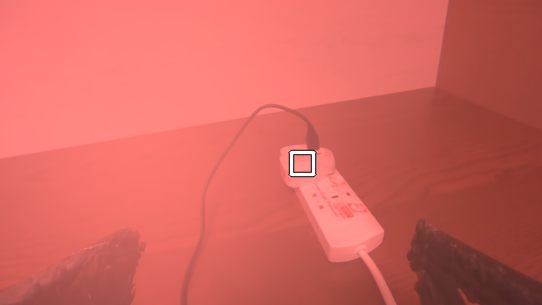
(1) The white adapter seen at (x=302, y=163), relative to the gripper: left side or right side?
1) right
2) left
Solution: 1) right
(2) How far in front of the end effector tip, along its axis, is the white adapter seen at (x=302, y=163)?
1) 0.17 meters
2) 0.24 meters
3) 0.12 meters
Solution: 2) 0.24 meters
